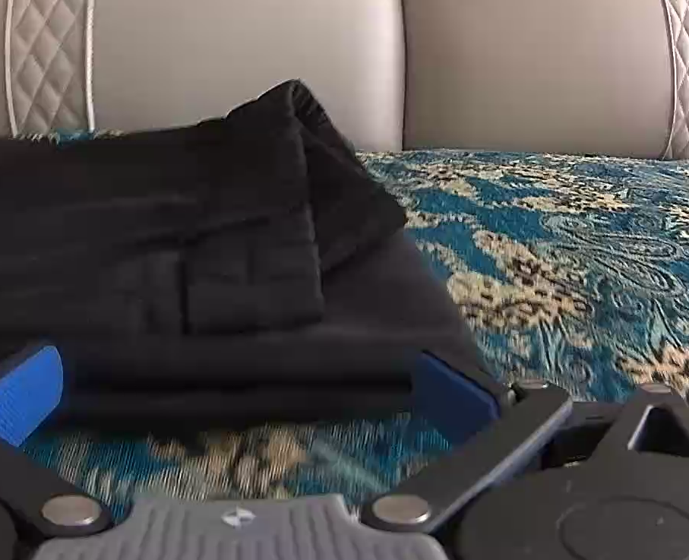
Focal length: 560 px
Tell me the distance from the viewpoint to pixel (302, 207).
(a) 220 mm
(b) 733 mm
(c) 402 mm
a
please estimate depth for pixel (504, 228)
(a) 175 mm
(b) 292 mm
(c) 105 mm
(d) 63 mm
b
closer to camera: pixel (550, 280) or pixel (323, 404)?
(a) pixel (550, 280)
(b) pixel (323, 404)
b
Need depth of pixel (226, 472) from the camera.
(a) 153 mm
(b) 77 mm
(c) 303 mm
(d) 39 mm
a
depth from camera for pixel (23, 84)
(a) 126 mm
(b) 191 mm
(c) 289 mm
(d) 438 mm
d
Please report the distance between the lens and pixel (96, 213).
(a) 167 mm
(b) 241 mm
(c) 116 mm
(d) 81 mm
b
